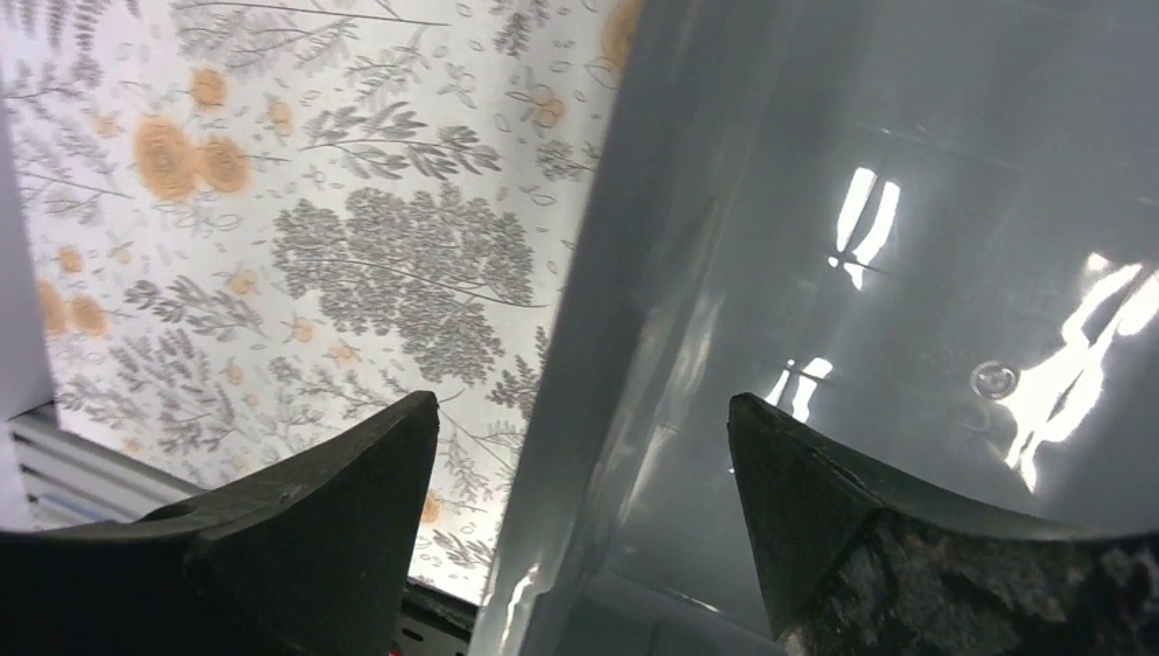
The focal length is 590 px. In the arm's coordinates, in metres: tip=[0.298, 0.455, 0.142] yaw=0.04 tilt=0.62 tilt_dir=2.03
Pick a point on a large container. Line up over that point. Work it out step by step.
Large container: at (867, 253)
Going straight down, the gripper lands at: (581, 407)
Error right in the image ≈ 0.082 m
Error up in the image ≈ 0.020 m
Image right, in the arm's axes = (cos(yaw), sin(yaw)) = (cos(0.04), sin(0.04)) = (0.999, 0.040)
Image up, in the arm's axes = (-sin(yaw), cos(yaw)) = (-0.040, 0.999)
Move = error right × image right + error up × image up = 0.082 × (0.999, 0.040) + 0.020 × (-0.040, 0.999) = (0.081, 0.023) m
Goal = tip + move = (0.298, 0.455) + (0.081, 0.023) = (0.379, 0.478) m
Distance to move = √(0.081² + 0.023²) = 0.084 m
Lined up before moving (within 0.02 m)? 0.084 ≥ 0.02, so no
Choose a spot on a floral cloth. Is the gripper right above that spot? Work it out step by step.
Floral cloth: at (308, 163)
Going straight down, the gripper lands at: (581, 407)
Error right in the image ≈ -0.189 m
Error up in the image ≈ 0.057 m
Image right, in the arm's axes = (cos(yaw), sin(yaw)) = (cos(0.04), sin(0.04)) = (0.999, 0.040)
Image up, in the arm's axes = (-sin(yaw), cos(yaw)) = (-0.040, 0.999)
Move = error right × image right + error up × image up = -0.189 × (0.999, 0.040) + 0.057 × (-0.040, 0.999) = (-0.191, 0.049) m
Goal = tip + move = (0.298, 0.455) + (-0.191, 0.049) = (0.107, 0.504) m
Distance to move = √((-0.191)² + 0.049²) = 0.197 m
Lined up (within 0.02 m)? 0.197 ≥ 0.02, so no
